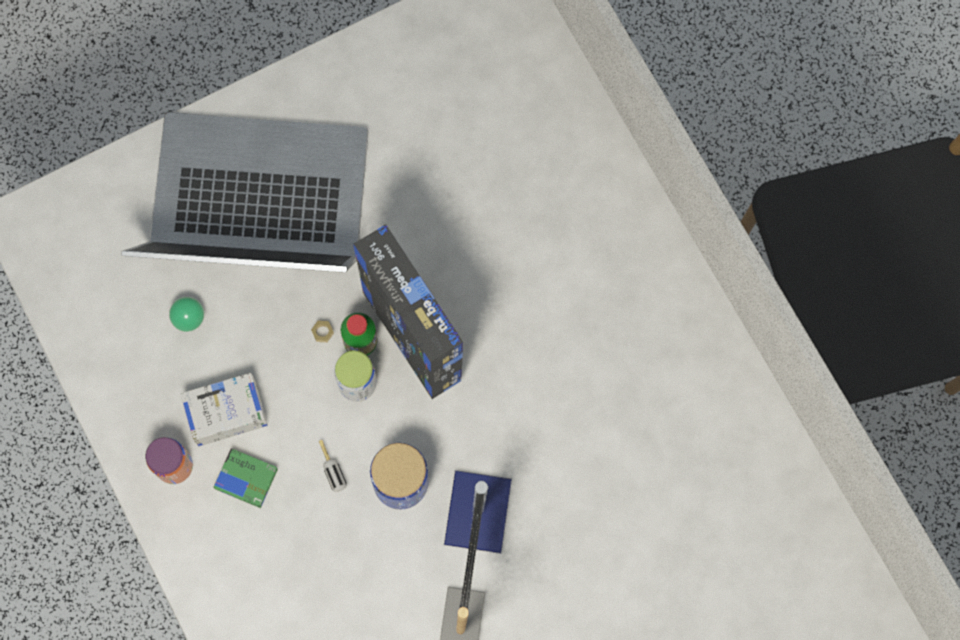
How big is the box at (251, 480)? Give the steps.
True size ≈ 8.2 cm
Endpoints: (221, 468), (269, 488)
Size in the image = sqrt((269 - 221)^2 + (488 - 468)^2) = 52 px
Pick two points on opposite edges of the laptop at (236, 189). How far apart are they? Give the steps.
True size ≈ 33.9 cm
Endpoints: (156, 184), (362, 199)
Size in the image = sqrt((362 - 156)^2 + (199 - 184)^2) = 207 px
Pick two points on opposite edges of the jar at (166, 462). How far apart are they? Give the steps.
True size ≈ 5.7 cm
Endpoints: (155, 474), (182, 447)
Size in the image = sqrt((182 - 155)^2 + (474 - 447)^2) = 38 px
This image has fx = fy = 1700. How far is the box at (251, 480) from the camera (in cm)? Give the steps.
Depth = focal length * true size / size in the image = 1700 * 8.2 / 52 = 268.1 cm
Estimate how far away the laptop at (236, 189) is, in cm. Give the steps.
Depth = focal length * true size / size in the image = 1700 * 33.9 / 207 = 278.4 cm
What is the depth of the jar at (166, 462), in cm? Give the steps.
Depth = focal length * true size / size in the image = 1700 * 5.7 / 38 = 255.0 cm
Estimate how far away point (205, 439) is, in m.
2.68
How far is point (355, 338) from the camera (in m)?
2.67
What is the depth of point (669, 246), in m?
2.81
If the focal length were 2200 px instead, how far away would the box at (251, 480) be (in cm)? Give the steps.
Depth = focal length * true size / size in the image = 2200 * 8.2 / 52 = 346.9 cm
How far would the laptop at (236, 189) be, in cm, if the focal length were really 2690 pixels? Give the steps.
Depth = focal length * true size / size in the image = 2690 * 33.9 / 207 = 440.5 cm
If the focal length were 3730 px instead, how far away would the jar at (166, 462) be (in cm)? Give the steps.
Depth = focal length * true size / size in the image = 3730 * 5.7 / 38 = 559.5 cm
